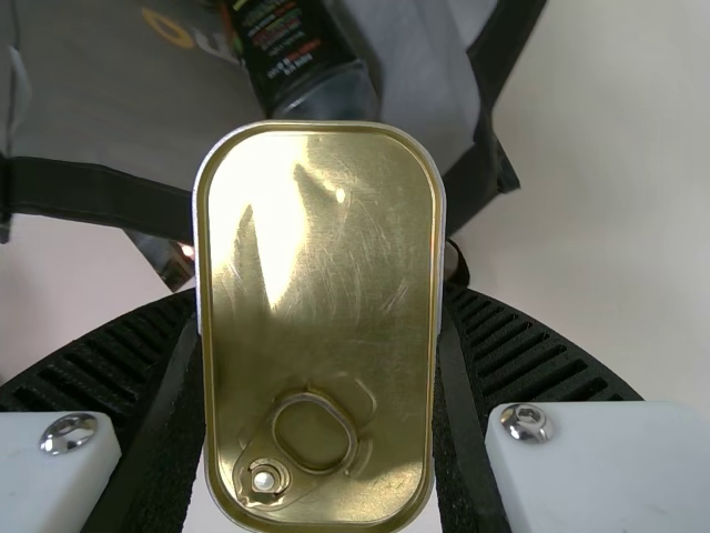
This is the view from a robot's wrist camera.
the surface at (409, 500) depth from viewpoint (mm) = 98
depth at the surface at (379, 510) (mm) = 98
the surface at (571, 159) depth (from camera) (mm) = 284
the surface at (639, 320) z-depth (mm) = 260
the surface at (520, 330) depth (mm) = 93
